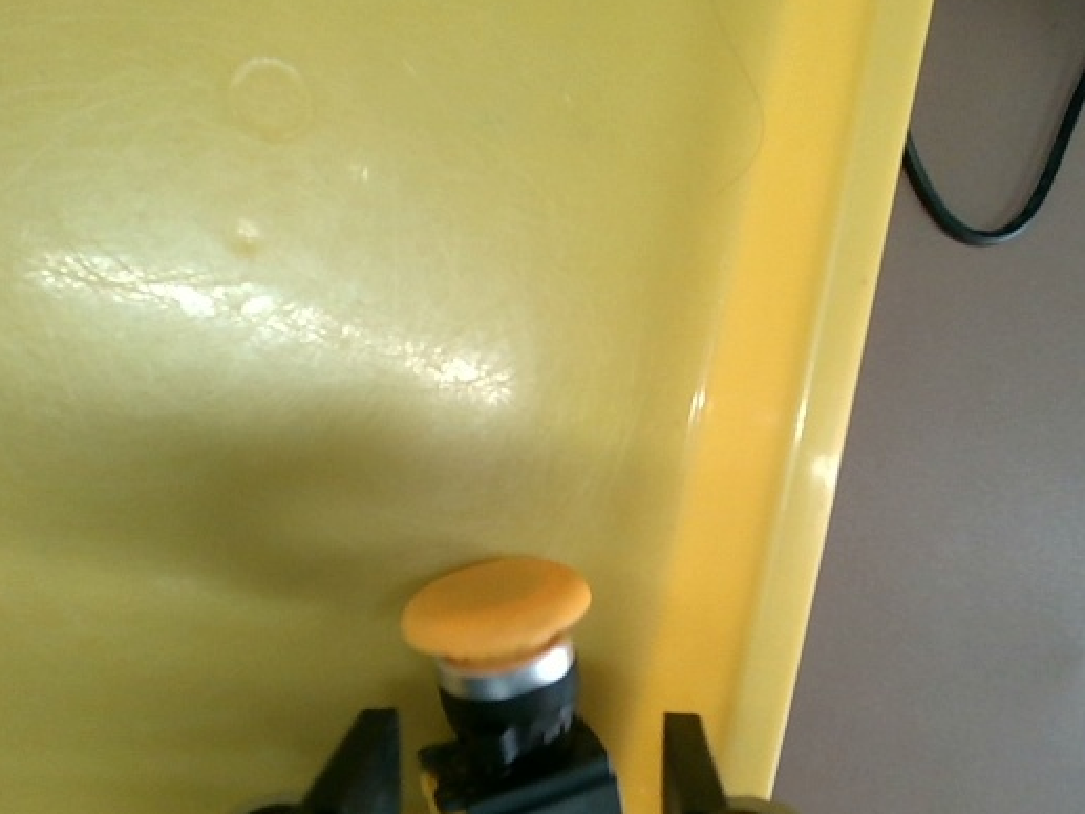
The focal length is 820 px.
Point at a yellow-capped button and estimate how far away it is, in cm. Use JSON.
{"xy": [487, 615], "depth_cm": 16.2}
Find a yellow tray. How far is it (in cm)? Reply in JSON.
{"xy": [343, 280], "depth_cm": 17.3}
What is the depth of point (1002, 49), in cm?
22.6
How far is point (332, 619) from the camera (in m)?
0.177
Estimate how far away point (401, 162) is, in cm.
17.5
